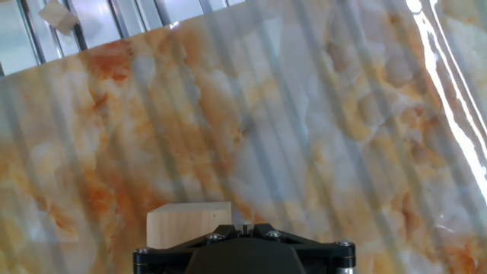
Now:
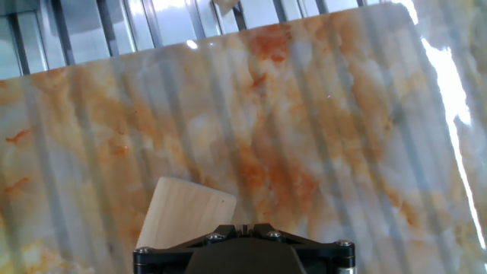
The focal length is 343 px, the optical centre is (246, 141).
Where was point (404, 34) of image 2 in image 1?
[253, 39]
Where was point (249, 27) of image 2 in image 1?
[89, 47]
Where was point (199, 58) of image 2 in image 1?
[39, 83]
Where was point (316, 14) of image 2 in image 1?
[159, 26]
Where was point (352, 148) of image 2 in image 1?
[201, 164]
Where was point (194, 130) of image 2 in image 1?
[37, 158]
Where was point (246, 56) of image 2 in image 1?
[86, 77]
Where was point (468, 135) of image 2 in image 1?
[323, 140]
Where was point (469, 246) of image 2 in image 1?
hidden
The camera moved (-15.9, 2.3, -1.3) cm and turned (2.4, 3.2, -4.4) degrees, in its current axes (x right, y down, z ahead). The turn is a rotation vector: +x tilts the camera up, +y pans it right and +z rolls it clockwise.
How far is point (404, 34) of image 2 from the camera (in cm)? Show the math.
In image 1: (253, 39)
Lens distortion: small
Corrected for the turn = (253, 39) rotated by (-2.4, -3.2, 4.4) degrees = (241, 55)
Parallax in x = 241 − 404 = -163 px
Pixels from centre = 241 − 246 = -5 px
Depth = (focal length × move right − pixels from centre × move ahead) / parallax = (343 × (-15.9) − (-5) × (-1.3)) / (-163) = (-5453.7 − 6.5) / (-163) = -5460.2 / (-163) = 33.5 cm
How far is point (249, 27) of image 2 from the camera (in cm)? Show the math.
In image 1: (89, 47)
Lens distortion: small
Corrected for the turn = (89, 47) rotated by (-2.4, -3.2, 4.4) degrees = (75, 47)
Parallax in x = 75 − 249 = -174 px
Pixels from centre = 75 − 246 = -171 px
Depth = (focal length × move right − pixels from centre × move ahead) / parallax = (343 × (-15.9) − (-171) × (-1.3)) / (-174) = (-5453.7 − 222.3) / (-174) = -5676 / (-174) = 32.6 cm
